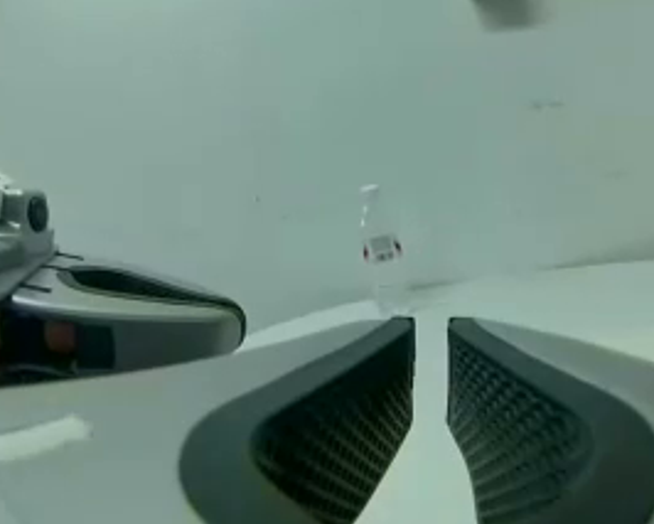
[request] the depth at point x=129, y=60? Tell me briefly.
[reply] The estimated depth of point x=129, y=60 from the camera is 772mm.
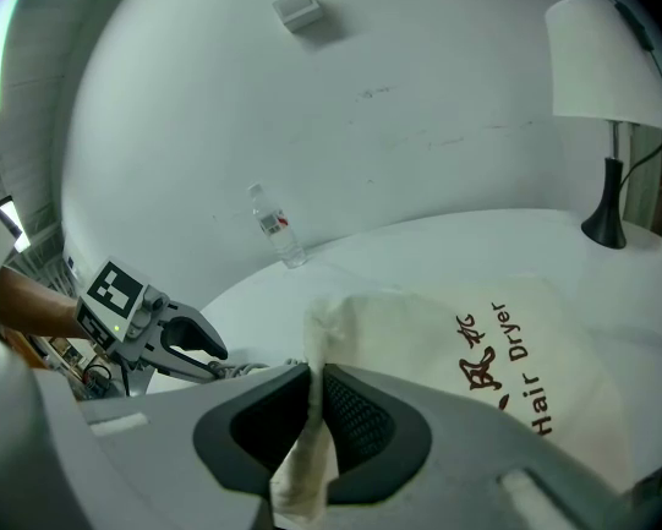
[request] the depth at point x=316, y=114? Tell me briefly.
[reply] The estimated depth of point x=316, y=114 from the camera is 357mm.
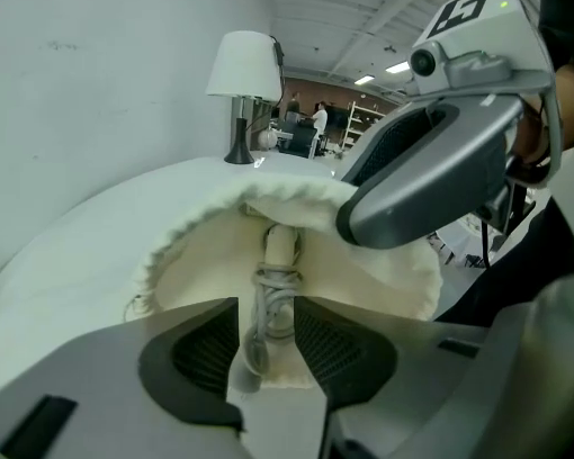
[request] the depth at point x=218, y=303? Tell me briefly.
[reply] The estimated depth of point x=218, y=303 from the camera is 85mm.
